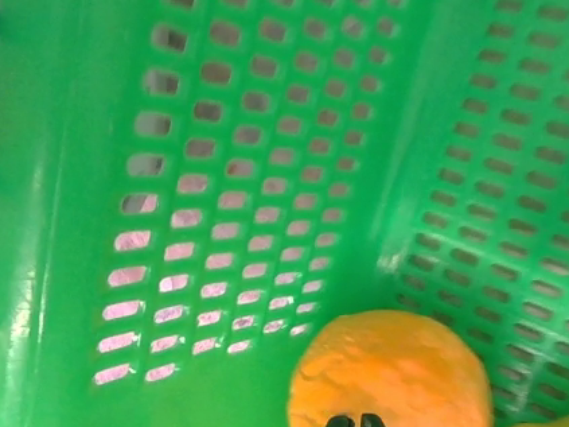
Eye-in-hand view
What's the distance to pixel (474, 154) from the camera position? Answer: around 143 millimeters
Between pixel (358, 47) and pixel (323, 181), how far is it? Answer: around 34 millimeters
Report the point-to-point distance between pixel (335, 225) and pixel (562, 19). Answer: around 79 millimeters
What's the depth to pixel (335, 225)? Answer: around 149 millimeters
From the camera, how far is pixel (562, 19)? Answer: around 129 millimeters
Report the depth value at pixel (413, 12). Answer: around 138 millimeters
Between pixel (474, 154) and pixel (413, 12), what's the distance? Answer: around 41 millimeters
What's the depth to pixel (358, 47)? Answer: around 131 millimeters
